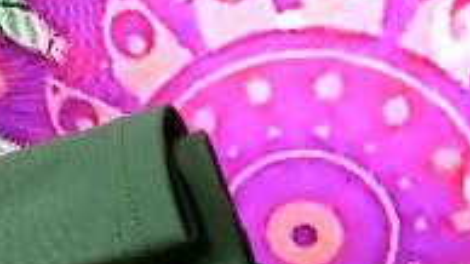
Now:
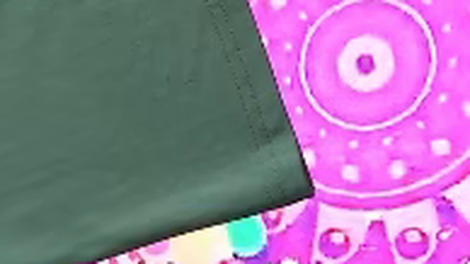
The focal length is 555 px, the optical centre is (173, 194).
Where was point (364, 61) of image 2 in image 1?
[304, 234]
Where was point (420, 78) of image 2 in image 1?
[378, 248]
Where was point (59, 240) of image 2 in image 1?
out of view
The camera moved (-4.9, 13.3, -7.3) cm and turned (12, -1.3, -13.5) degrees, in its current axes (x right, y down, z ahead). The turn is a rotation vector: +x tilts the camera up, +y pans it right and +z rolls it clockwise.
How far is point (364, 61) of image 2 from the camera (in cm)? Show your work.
Same point in image 1: (304, 234)
Lens distortion: small
With the camera's turn undone = (304, 234) rotated by (-12, 1.3, 13.5) degrees = (296, 387)
Shift in y = 387 − 61 = 326 px
Pixels from centre = 387 − 194 = 193 px
Depth = (focal length × move down − pixels from centre × move ahead) / shift = (555 × 13.3 − 193 × (-7.3)) / 326 = (7381.5 − (-1408.9)) / 326 = 8790.4 / 326 = 27.0 cm
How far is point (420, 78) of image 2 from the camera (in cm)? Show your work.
Same point in image 1: (378, 248)
Lens distortion: small
With the camera's turn undone = (378, 248) rotated by (-12, 1.3, 13.5) degrees = (370, 422)
Shift in y = 422 − 78 = 344 px
Pixels from centre = 422 − 194 = 228 px
Depth = (focal length × move down − pixels from centre × move ahead) / shift = (555 × 13.3 − 228 × (-7.3)) / 344 = (7381.5 − (-1664.4)) / 344 = 9045.9 / 344 = 26.3 cm
